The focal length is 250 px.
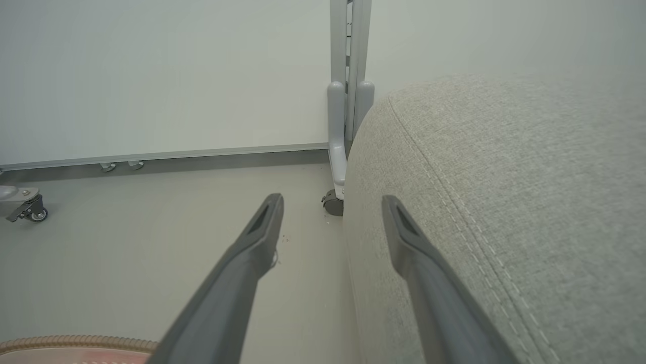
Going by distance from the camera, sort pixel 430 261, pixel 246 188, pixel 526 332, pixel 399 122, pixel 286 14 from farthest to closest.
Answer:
pixel 246 188 > pixel 286 14 > pixel 399 122 > pixel 526 332 > pixel 430 261

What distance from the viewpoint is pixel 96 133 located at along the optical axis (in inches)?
25.21

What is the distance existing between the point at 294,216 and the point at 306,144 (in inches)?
8.64

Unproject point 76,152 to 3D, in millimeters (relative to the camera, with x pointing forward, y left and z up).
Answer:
(673, 711, 138)

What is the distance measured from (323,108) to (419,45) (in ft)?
0.865

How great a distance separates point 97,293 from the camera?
481 mm

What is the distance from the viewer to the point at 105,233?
59.7 cm

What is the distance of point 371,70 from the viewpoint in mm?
584

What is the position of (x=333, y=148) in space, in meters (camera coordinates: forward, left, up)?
(0.687, -0.027, 0.147)

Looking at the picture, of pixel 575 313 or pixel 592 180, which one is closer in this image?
pixel 575 313

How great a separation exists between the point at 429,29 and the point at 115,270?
870 mm

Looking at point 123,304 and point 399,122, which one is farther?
point 123,304

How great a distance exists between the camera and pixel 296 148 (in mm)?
718

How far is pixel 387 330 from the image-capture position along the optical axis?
178 mm

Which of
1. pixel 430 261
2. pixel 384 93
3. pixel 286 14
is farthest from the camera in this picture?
pixel 384 93

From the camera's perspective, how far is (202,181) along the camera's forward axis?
74.0 centimetres

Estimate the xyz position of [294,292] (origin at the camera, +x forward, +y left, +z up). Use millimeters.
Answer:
(483, 59, -180)

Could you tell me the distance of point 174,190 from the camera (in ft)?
2.332

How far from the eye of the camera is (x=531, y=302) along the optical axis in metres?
0.103

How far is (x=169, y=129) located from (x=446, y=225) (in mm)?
731

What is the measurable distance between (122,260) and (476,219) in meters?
0.686

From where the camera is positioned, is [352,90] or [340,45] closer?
[340,45]

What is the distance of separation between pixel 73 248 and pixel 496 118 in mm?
842
